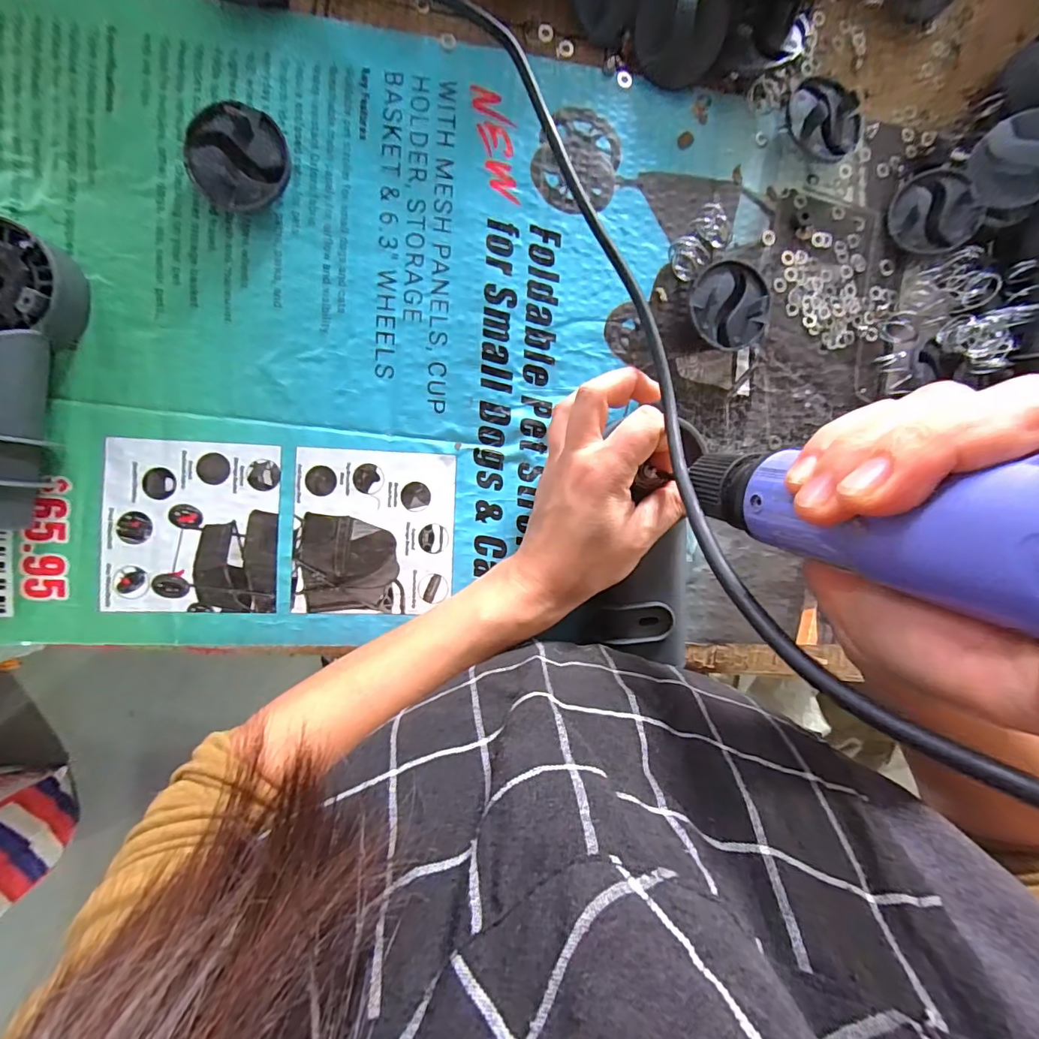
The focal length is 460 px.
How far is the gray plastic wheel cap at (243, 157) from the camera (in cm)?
26.9
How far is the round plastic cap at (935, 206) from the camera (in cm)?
33.1
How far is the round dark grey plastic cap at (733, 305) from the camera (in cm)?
31.2
